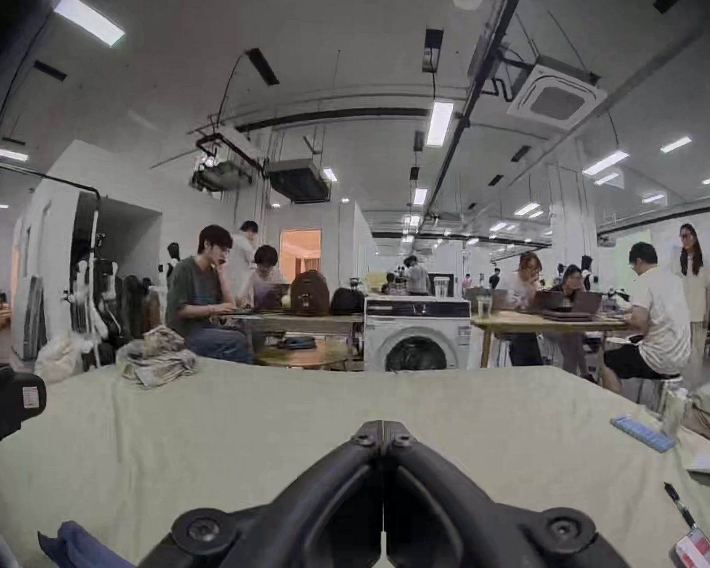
How far apart, point to point, are the point at (183, 162) and the point at (216, 478), in cm? 697 cm.
Tell me how far it is between the point at (221, 127) and the point at (238, 462). I need it in cm. 464 cm.
What is the depth value of the point at (216, 478), in cm? 33 cm.
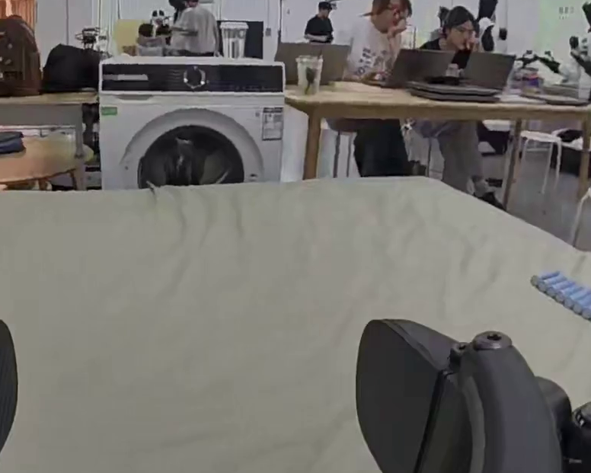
How far apart, point to point, are the point at (280, 254) and the point at (487, 144), in cm? 393 cm.
Tell me how far it is between the point at (474, 73) and the point at (109, 312). I need it in cm. 200 cm.
What is the depth value of the point at (109, 312), in cm? 49 cm.
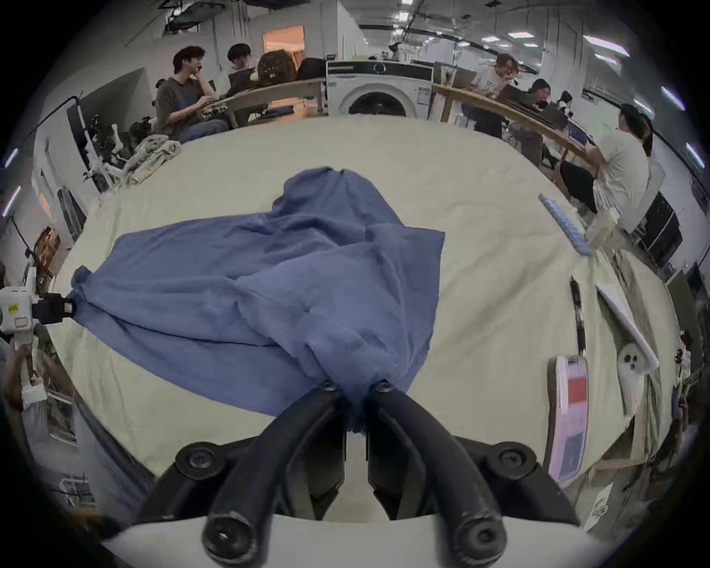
How far apart, point to point, are the point at (216, 331) and the point at (519, 308), in cm? 33 cm.
Tell me how far it is between the point at (203, 365) and the point at (378, 161). I need it in cm. 45 cm.
What is the depth value of the point at (209, 212), in cm? 30 cm.
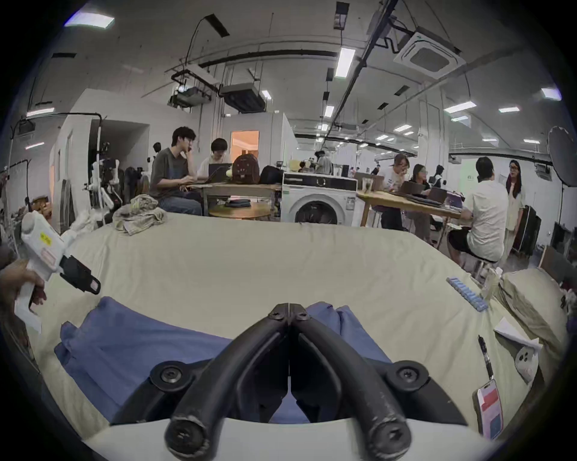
How far apart, point to point, are the point at (345, 218) and the point at (266, 110), in cm? 623 cm.
Tell me how far it is between the point at (370, 188) and the point at (438, 263). I need it in cm. 83 cm.
What is the depth value of the point at (345, 218), in cm? 133 cm.
